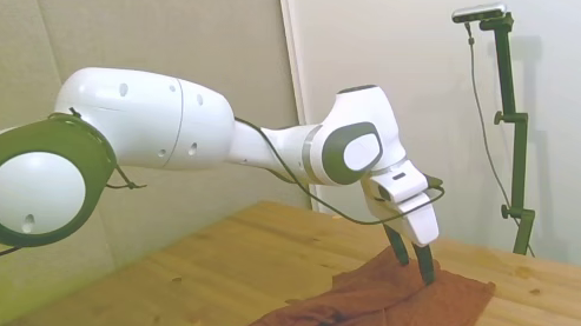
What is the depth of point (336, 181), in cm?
66.7
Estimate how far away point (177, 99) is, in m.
0.50
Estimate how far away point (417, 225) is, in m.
0.70
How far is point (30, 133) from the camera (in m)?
0.39
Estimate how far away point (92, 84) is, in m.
0.46
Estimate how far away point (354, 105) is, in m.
0.70
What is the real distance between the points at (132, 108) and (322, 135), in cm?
27.2
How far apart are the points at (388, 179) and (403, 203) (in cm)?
4.5
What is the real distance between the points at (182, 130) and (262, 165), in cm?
22.2
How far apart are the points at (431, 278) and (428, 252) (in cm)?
5.4
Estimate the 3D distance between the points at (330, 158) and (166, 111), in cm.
24.1
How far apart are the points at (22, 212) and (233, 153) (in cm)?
31.5
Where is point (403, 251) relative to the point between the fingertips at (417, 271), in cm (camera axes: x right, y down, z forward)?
-2.0, -2.9, 3.1
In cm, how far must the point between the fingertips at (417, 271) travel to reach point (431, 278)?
4.9
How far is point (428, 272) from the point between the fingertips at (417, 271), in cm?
5.6
